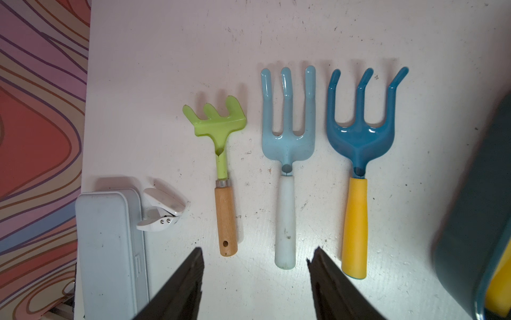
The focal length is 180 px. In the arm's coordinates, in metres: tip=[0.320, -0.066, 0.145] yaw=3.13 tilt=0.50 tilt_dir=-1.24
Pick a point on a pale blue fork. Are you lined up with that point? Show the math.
Pale blue fork: at (286, 221)
Spot straight below the gripper: (275, 200)
Offset right in the image: about 0.014 m
Offset up in the image: about -0.019 m
Image right, in the arm's axes = (cos(yaw), sin(yaw)) = (cos(3.13), sin(3.13)) = (-1.000, 0.012)
Image up, in the arm's axes = (-sin(yaw), cos(yaw)) = (-0.012, -1.000)
Move = offset right * image right + offset up * image up = 0.014 * (-1.000, 0.012) + (-0.019) * (-0.012, -1.000) = (-0.014, 0.019) m
Target = tip + move = (0.320, -0.066) + (-0.014, 0.019) = (0.306, -0.047) m
Length of the move = sqrt((-0.014)^2 + 0.019^2) = 0.024 m
Lined up (within 0.02 m)? 0.024 >= 0.02, so no
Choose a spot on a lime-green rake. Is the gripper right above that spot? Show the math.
Lime-green rake: at (225, 216)
Spot straight below the gripper: (275, 200)
Offset right in the image: about -0.060 m
Offset up in the image: about -0.018 m
Image right, in the arm's axes = (cos(yaw), sin(yaw)) = (cos(3.13), sin(3.13)) = (-1.000, 0.012)
Image up, in the arm's axes = (-sin(yaw), cos(yaw)) = (-0.012, -1.000)
Move = offset right * image right + offset up * image up = -0.060 * (-1.000, 0.012) + (-0.018) * (-0.012, -1.000) = (0.060, 0.017) m
Target = tip + move = (0.320, -0.066) + (0.060, 0.017) = (0.380, -0.049) m
Length of the move = sqrt(0.060^2 + 0.017^2) = 0.062 m
Lined up (within 0.02 m)? 0.062 >= 0.02, so no
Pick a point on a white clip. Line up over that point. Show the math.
White clip: at (163, 211)
Spot straight below the gripper: (275, 200)
Offset right in the image: about -0.147 m
Offset up in the image: about -0.016 m
Image right, in the arm's axes = (cos(yaw), sin(yaw)) = (cos(3.13), sin(3.13)) = (-1.000, 0.012)
Image up, in the arm's axes = (-sin(yaw), cos(yaw)) = (-0.012, -1.000)
Move = offset right * image right + offset up * image up = -0.147 * (-1.000, 0.012) + (-0.016) * (-0.012, -1.000) = (0.147, 0.014) m
Target = tip + move = (0.320, -0.066) + (0.147, 0.014) = (0.467, -0.052) m
Length of the move = sqrt(0.147^2 + 0.014^2) = 0.148 m
Already lined up (within 0.02 m)? 0.148 >= 0.02, so no
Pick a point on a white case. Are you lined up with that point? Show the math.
White case: at (110, 249)
Spot straight below the gripper: (275, 200)
Offset right in the image: about -0.222 m
Offset up in the image: about -0.067 m
Image right, in the arm's axes = (cos(yaw), sin(yaw)) = (cos(3.13), sin(3.13)) = (-1.000, 0.012)
Image up, in the arm's axes = (-sin(yaw), cos(yaw)) = (-0.012, -1.000)
Move = offset right * image right + offset up * image up = -0.222 * (-1.000, 0.012) + (-0.067) * (-0.012, -1.000) = (0.223, 0.064) m
Target = tip + move = (0.320, -0.066) + (0.223, 0.064) = (0.543, -0.002) m
Length of the move = sqrt(0.223^2 + 0.064^2) = 0.232 m
Lined up (within 0.02 m)? 0.232 >= 0.02, so no
